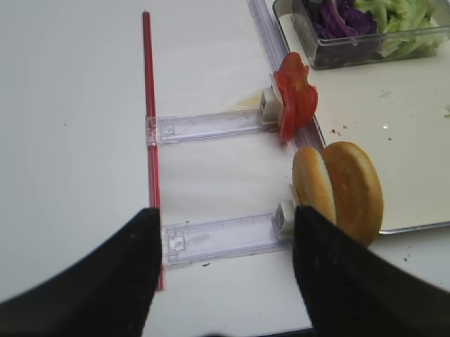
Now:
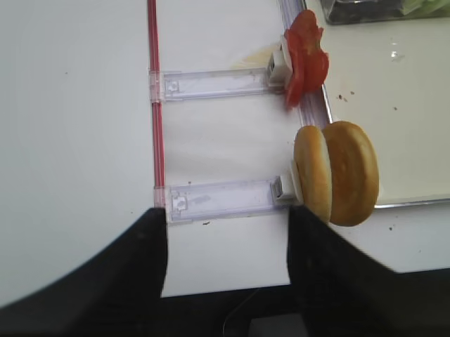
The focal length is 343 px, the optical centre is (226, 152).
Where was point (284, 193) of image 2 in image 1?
[286, 220]
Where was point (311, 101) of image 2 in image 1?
[304, 135]
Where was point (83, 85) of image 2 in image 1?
[80, 134]
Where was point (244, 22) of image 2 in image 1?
[235, 72]
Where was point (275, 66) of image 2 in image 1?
[267, 102]
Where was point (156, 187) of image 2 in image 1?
hidden
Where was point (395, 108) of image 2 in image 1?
[390, 139]
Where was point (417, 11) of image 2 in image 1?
[395, 53]
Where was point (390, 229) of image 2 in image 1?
[405, 260]
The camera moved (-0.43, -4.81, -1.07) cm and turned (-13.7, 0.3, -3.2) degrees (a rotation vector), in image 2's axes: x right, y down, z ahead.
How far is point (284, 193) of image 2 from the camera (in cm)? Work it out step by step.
Same point in image 1: (286, 220)
Lens distortion: small
Corrected for the turn = (286, 220) rotated by (13.7, -0.3, 3.2) degrees = (281, 140)
Shift in y = 140 - 193 = -53 px
Pixels from centre = 140 - 152 = -12 px
Depth = (focal length * move down - pixels from centre * move ahead) / shift = (343 * (-4.81) - (-12) * (-1.07)) / (-53) = (-1649.83 - 12.84) / (-53) = -1662.67 / (-53) = 31.4 cm
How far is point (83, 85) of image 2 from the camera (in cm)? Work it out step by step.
Same point in image 1: (80, 134)
Lens distortion: small
Corrected for the turn = (80, 134) rotated by (13.7, -0.3, 3.2) degrees = (75, 40)
Shift in y = 40 - 85 = -45 px
Pixels from centre = 40 - 152 = -112 px
Depth = (focal length * move down - pixels from centre * move ahead) / shift = (343 * (-4.81) - (-112) * (-1.07)) / (-45) = (-1649.83 - 119.84) / (-45) = -1769.67 / (-45) = 39.3 cm
